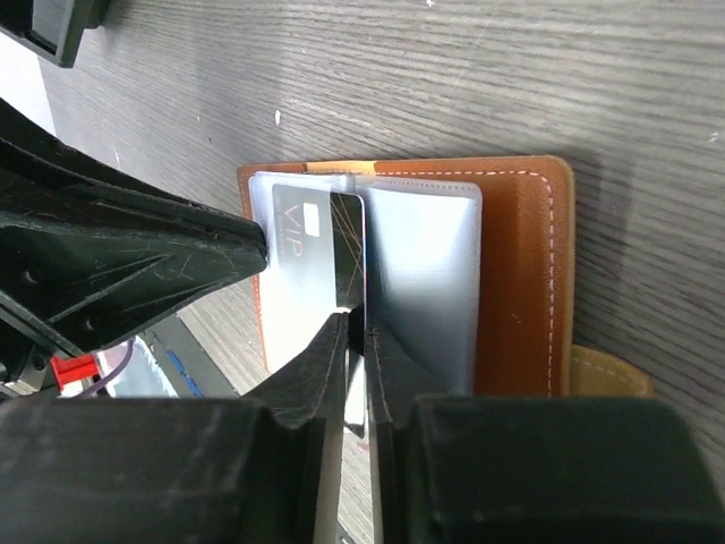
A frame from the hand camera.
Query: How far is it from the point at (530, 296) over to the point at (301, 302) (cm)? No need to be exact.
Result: Estimated: 10 centimetres.
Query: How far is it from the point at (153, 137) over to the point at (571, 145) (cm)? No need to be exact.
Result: Estimated: 28 centimetres.
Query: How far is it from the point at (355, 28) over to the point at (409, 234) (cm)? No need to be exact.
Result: Estimated: 6 centimetres.
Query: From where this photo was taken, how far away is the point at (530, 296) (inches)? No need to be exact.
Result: Depth: 4 inches.
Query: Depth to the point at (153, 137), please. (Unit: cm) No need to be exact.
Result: The camera is 29 centimetres from the point at (153, 137).
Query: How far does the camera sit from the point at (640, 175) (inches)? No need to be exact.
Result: Looks like 3 inches.
